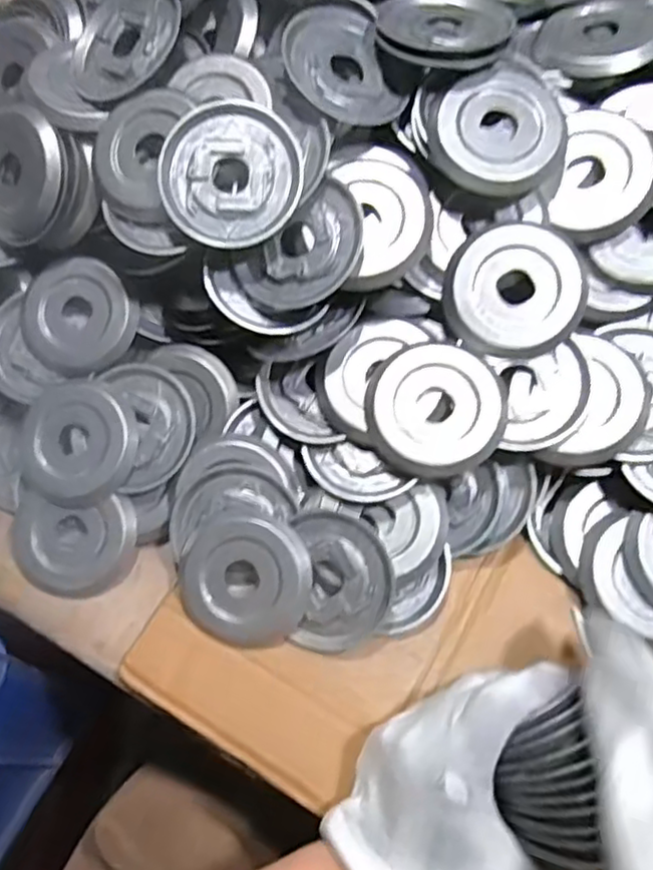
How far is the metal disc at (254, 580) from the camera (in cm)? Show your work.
Endpoints: (178, 580), (313, 580)
Real size: about 8.4 cm
Apparent size = 313 - 178 = 135 px
Focal length: about 690 px
Distance from the camera = focal length * real size / apparent size = 690 * 8.4 / 135 = 42.9 cm
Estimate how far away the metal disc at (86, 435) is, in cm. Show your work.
Endpoints: (80, 380), (81, 505)
Real size: about 8.5 cm
Apparent size = sqrt((81 - 80)^2 + (505 - 380)^2) = 125 px
Distance from the camera = focal length * real size / apparent size = 690 * 8.5 / 125 = 46.9 cm
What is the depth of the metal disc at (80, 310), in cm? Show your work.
Endpoints: (21, 316), (139, 316)
Real size: about 8.3 cm
Apparent size = 139 - 21 = 118 px
Distance from the camera = focal length * real size / apparent size = 690 * 8.3 / 118 = 48.5 cm
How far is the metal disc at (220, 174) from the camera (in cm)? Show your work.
Endpoints: (229, 99), (229, 250)
Real size: about 9.1 cm
Apparent size = 250 - 99 = 151 px
Distance from the camera = focal length * real size / apparent size = 690 * 9.1 / 151 = 41.6 cm
